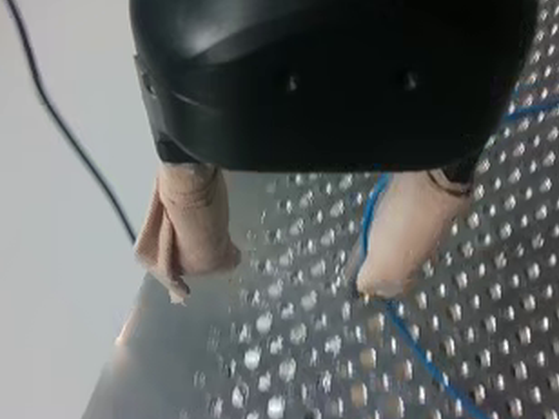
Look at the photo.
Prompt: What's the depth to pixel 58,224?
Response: approx. 33.6 cm

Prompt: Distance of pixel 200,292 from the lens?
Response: approx. 31.2 cm

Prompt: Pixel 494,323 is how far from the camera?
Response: approx. 31.6 cm

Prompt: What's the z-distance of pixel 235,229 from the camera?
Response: approx. 33.1 cm

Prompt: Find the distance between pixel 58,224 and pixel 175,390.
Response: approx. 12.7 cm

